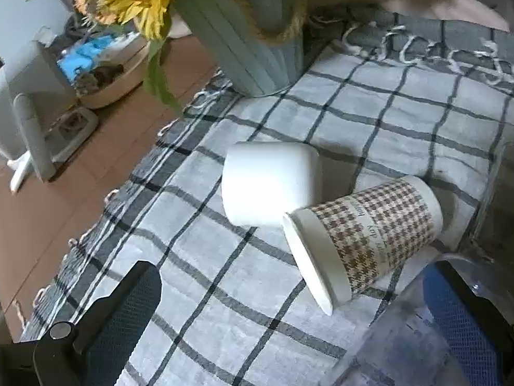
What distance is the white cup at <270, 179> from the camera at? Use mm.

The distance between the lens and the white cup at <270, 179> is 221 millimetres.

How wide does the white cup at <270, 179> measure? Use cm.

The breadth of the white cup at <270, 179> is about 7.1 centimetres.

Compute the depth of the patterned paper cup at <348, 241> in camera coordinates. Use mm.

The camera is separated from the patterned paper cup at <348, 241> by 173 millimetres.

